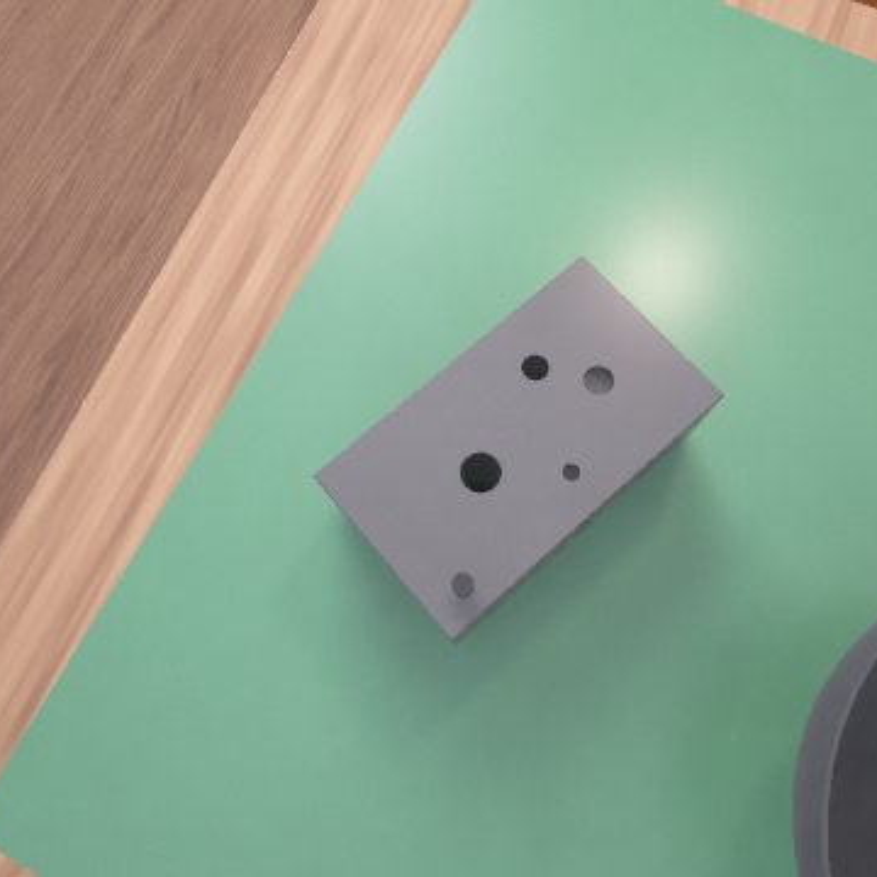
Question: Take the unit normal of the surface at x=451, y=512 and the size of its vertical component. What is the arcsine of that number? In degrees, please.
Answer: 90

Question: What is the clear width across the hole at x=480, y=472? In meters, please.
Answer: 0.012

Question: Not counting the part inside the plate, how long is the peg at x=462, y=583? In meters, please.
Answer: 0.009

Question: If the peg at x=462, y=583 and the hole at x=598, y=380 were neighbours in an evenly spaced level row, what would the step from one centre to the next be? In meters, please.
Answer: 0.073

